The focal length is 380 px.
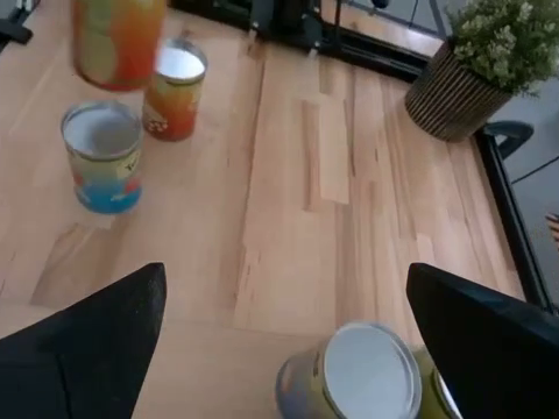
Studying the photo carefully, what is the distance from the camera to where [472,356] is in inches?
3.25

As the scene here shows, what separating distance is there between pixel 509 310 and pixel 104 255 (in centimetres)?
36.7

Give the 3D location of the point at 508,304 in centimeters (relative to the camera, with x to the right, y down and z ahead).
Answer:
(4.7, 2.0, 8.0)

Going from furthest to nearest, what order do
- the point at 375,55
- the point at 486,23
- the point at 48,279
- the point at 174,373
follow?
1. the point at 375,55
2. the point at 486,23
3. the point at 48,279
4. the point at 174,373

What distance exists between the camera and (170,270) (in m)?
0.383

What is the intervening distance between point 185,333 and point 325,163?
313 millimetres

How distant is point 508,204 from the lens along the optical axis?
1.947ft

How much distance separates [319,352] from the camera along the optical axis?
251 mm

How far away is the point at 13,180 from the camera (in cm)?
37.5

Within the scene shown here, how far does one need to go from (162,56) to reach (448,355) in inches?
15.82

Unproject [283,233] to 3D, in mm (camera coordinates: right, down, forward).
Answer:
(4, 29, 453)

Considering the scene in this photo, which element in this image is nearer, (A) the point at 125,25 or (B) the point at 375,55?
(A) the point at 125,25

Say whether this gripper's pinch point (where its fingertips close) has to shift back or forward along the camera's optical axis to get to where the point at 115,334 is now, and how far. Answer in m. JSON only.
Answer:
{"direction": "back", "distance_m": 0.037}

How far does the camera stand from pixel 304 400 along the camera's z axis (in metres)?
0.264

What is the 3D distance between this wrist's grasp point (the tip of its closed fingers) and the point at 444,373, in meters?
0.045

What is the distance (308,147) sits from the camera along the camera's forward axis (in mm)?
543

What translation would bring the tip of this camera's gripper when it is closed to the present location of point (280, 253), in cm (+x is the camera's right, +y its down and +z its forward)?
(-0.4, 3.1, 32.8)

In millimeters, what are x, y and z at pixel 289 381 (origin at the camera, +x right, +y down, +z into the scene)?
(7, 133, 290)

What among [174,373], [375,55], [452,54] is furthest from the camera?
[375,55]

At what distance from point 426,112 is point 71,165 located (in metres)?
0.542

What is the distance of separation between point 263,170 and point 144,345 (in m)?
0.416

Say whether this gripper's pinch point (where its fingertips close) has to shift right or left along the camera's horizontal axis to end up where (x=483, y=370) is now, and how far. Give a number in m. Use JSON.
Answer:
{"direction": "right", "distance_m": 0.038}

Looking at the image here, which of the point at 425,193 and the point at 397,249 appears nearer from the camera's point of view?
the point at 397,249

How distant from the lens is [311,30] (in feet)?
2.157

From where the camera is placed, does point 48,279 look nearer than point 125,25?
No

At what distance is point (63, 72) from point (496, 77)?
58.6cm

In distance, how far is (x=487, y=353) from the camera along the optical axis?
7.8cm
